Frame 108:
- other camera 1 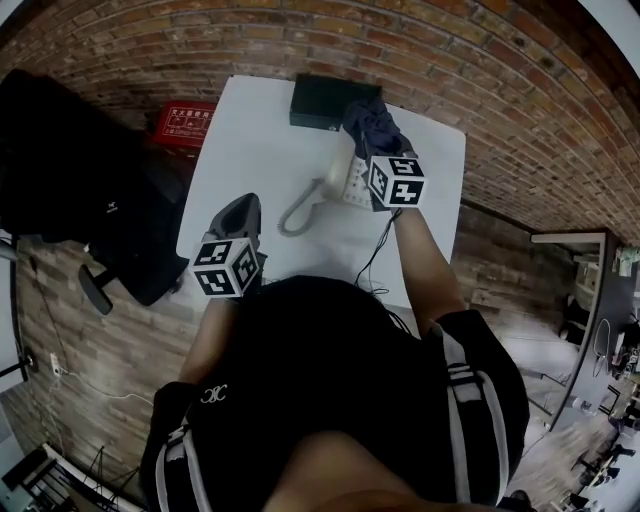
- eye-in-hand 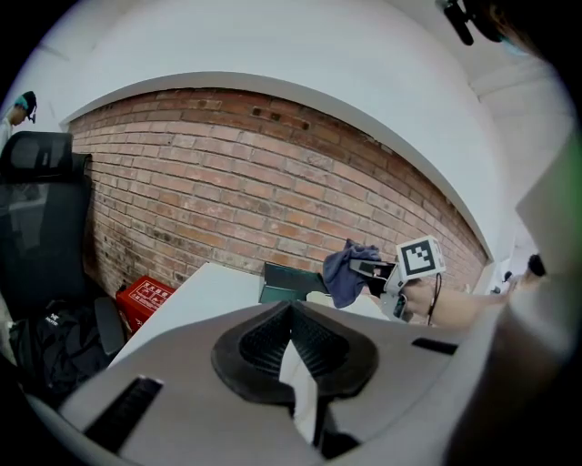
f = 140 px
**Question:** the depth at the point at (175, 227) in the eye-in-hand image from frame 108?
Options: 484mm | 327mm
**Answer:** 484mm

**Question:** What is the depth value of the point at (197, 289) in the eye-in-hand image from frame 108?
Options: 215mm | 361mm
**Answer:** 361mm

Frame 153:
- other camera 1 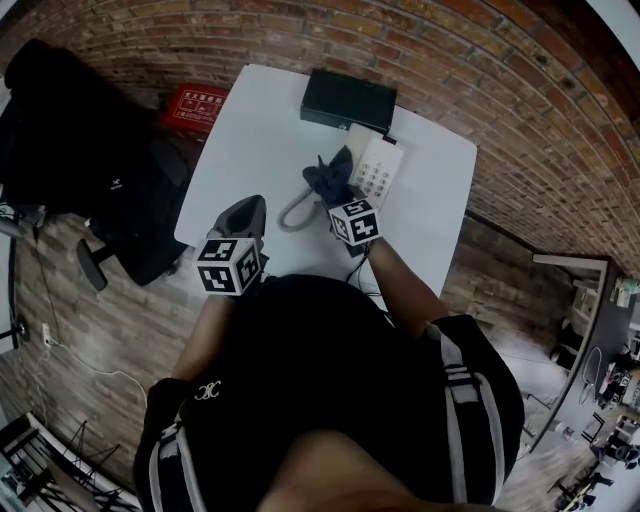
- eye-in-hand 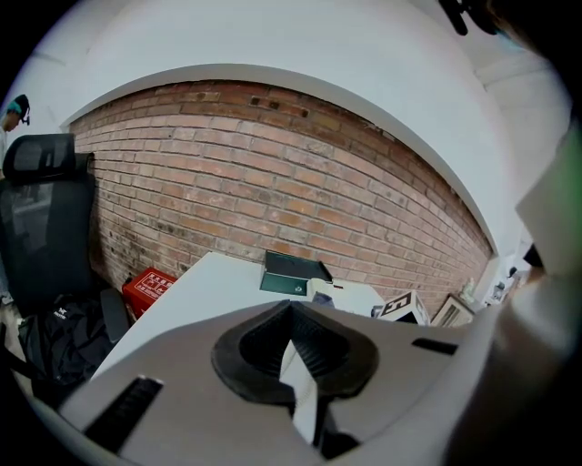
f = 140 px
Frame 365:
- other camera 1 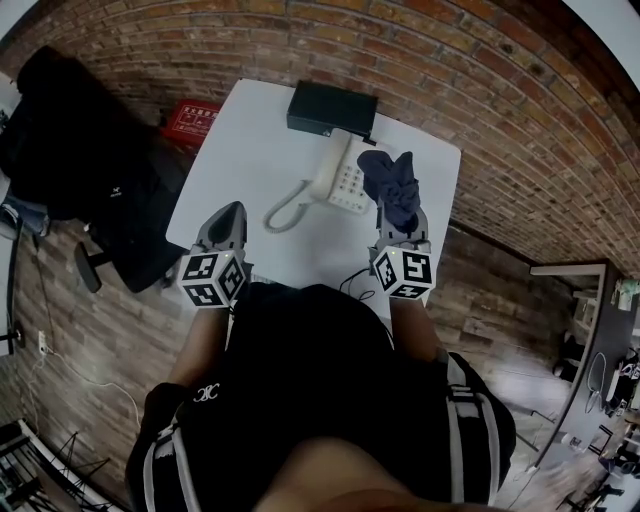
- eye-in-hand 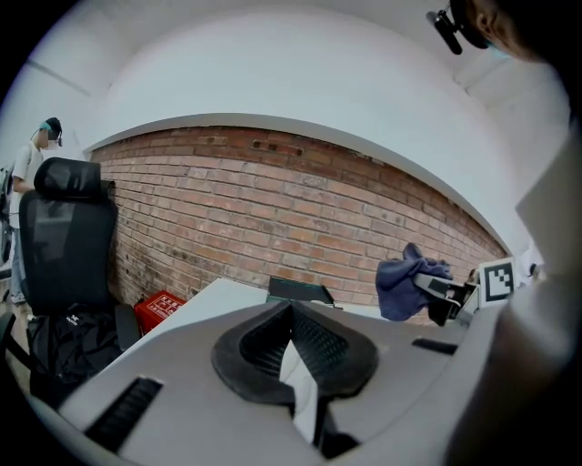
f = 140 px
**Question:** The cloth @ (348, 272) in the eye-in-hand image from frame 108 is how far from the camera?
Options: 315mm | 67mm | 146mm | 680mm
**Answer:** 315mm

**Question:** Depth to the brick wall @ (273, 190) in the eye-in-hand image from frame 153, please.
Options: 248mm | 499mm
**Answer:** 499mm

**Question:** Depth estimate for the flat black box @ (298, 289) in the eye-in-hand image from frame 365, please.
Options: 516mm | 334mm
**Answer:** 516mm

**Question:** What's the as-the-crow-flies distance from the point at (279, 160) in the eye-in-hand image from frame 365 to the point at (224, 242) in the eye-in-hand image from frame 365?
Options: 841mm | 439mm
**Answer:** 439mm

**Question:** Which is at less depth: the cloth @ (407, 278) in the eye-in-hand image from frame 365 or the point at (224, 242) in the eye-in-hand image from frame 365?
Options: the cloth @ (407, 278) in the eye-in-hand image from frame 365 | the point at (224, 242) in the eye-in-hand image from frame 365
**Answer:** the cloth @ (407, 278) in the eye-in-hand image from frame 365

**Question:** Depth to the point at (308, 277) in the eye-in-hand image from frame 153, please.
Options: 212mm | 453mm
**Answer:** 453mm

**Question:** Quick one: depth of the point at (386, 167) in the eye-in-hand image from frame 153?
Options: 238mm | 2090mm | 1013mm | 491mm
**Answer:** 491mm

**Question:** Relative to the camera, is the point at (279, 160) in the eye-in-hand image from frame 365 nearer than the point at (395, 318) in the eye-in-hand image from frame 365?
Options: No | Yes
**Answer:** No

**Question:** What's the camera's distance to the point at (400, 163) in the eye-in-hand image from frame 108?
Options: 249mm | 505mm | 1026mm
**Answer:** 505mm

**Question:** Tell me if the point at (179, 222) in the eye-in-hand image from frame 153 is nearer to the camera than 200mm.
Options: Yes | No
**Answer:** No

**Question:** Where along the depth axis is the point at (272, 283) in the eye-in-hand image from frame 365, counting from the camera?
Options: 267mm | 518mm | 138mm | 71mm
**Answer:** 518mm

